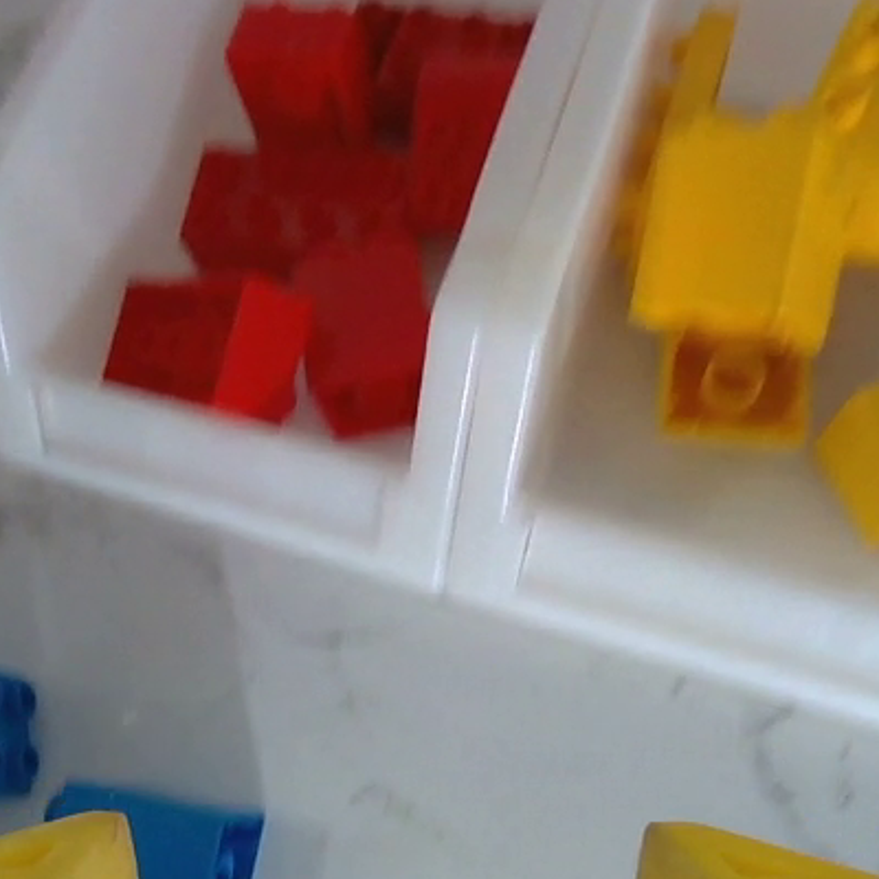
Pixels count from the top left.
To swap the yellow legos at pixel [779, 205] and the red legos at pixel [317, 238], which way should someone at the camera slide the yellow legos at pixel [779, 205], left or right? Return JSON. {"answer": "left"}
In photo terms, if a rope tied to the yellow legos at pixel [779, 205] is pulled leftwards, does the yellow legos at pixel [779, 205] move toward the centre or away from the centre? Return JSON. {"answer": "toward the centre"}
